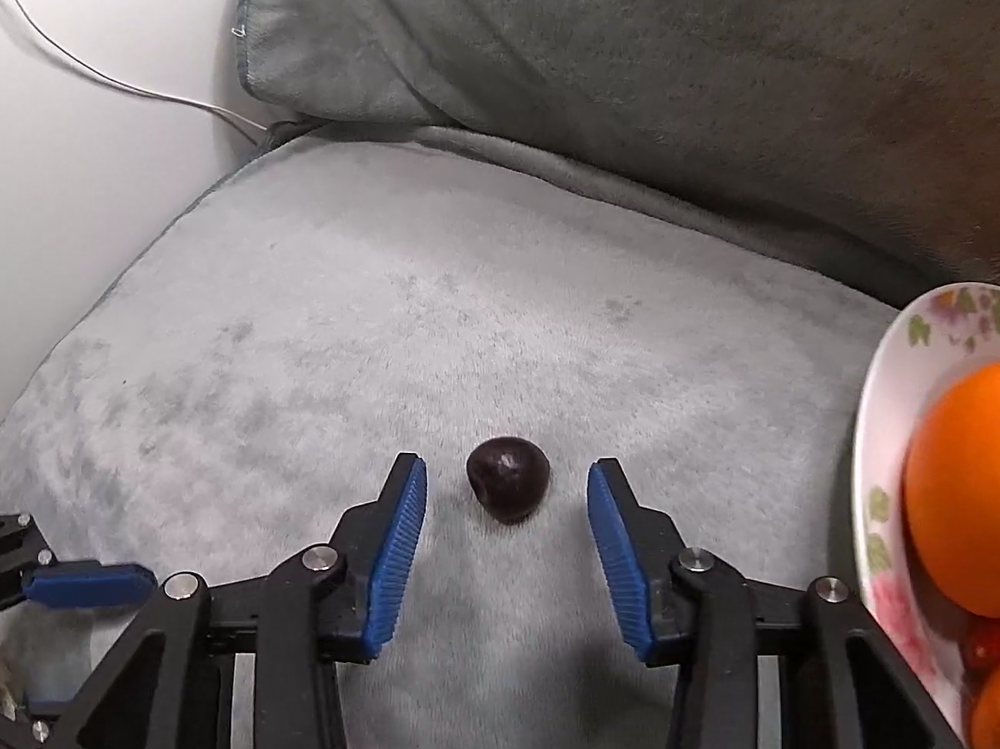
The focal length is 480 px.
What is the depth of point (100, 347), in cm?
23.4
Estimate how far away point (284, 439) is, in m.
0.166
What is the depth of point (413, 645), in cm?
11.3
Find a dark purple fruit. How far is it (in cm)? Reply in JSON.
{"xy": [509, 472], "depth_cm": 12.7}
